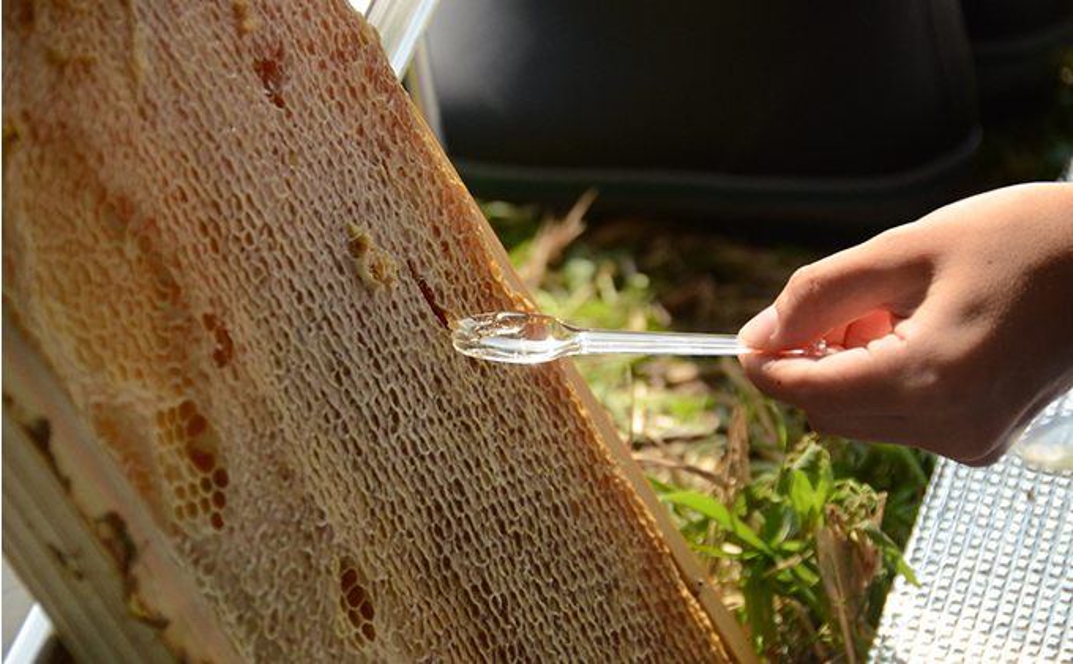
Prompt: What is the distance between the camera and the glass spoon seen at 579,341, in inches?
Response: 19.1 inches

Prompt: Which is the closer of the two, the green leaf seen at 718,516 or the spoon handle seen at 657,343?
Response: the spoon handle

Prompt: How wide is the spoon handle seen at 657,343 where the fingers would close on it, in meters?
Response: 0.007 meters

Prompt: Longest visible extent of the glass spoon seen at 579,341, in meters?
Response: 0.119 meters

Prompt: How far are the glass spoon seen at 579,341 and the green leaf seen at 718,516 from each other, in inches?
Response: 6.4 inches

